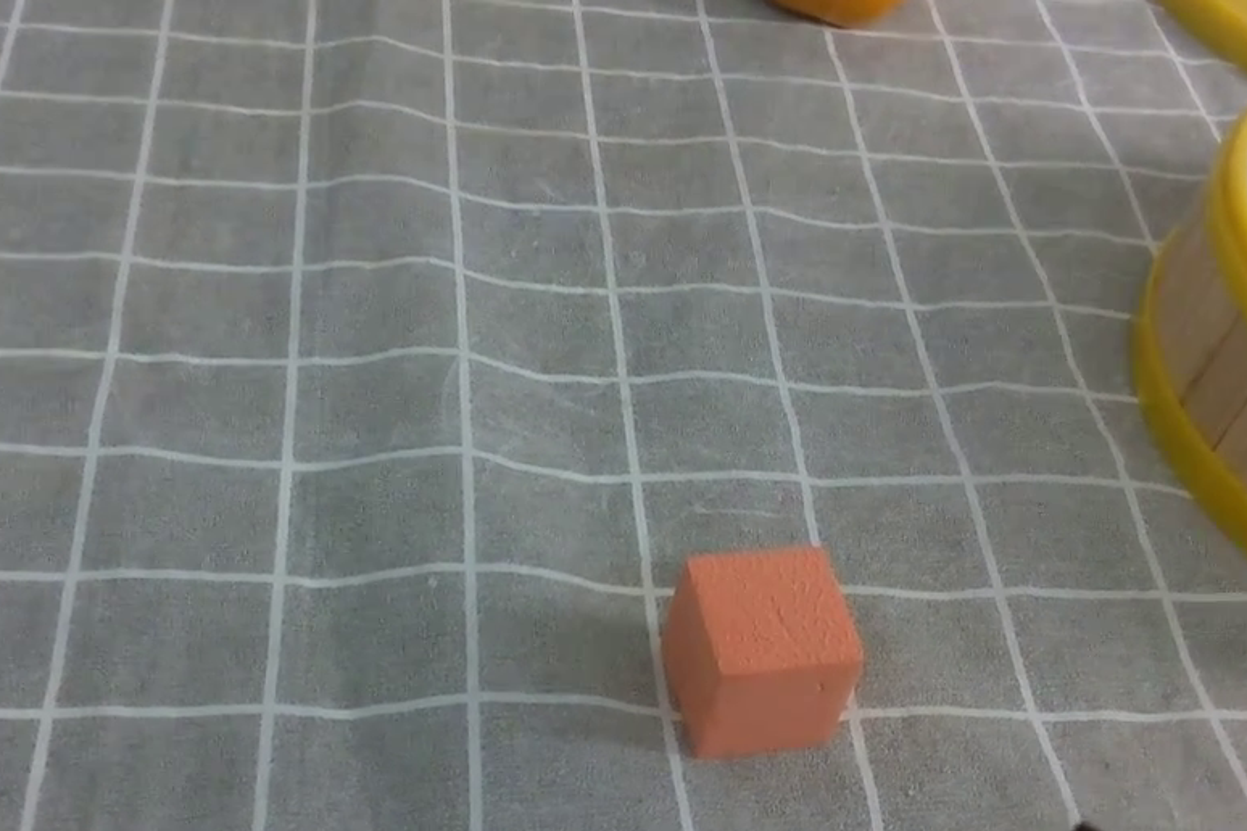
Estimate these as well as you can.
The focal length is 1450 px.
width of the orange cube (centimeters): 5
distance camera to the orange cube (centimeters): 32
